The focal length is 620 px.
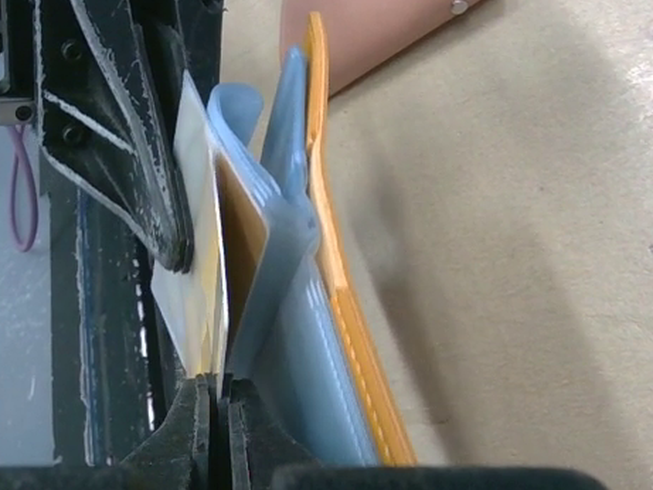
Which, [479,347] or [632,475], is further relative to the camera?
[479,347]

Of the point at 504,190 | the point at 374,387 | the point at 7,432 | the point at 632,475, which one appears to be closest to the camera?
the point at 374,387

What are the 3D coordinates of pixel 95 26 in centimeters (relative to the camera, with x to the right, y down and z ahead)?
(-6.5, -6.2, 16.7)

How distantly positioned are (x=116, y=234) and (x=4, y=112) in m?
0.224

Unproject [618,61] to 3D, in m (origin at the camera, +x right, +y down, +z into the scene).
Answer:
(0.098, -0.063, 0.228)

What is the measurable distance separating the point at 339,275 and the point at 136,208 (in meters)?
0.081

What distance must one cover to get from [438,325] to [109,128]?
0.468 ft

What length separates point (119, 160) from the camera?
0.628 ft

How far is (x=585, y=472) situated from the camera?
0.202 metres

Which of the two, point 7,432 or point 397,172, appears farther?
point 7,432

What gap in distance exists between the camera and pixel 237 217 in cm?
14.1

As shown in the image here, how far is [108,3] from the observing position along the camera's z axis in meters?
0.168

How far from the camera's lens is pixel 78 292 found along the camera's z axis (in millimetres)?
428

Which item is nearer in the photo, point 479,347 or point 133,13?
point 133,13

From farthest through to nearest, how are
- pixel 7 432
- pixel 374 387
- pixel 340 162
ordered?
pixel 7 432
pixel 340 162
pixel 374 387

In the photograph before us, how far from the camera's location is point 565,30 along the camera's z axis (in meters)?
0.244

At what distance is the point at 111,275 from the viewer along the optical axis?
41.1 centimetres

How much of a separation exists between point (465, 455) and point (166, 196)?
14.1cm

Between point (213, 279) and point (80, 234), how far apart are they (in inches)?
13.59

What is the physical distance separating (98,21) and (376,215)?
0.490ft

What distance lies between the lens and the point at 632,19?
0.751 feet

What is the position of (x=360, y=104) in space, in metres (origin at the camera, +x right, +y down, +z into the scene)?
(0.015, -0.067, 0.302)

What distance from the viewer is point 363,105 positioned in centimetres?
30.0
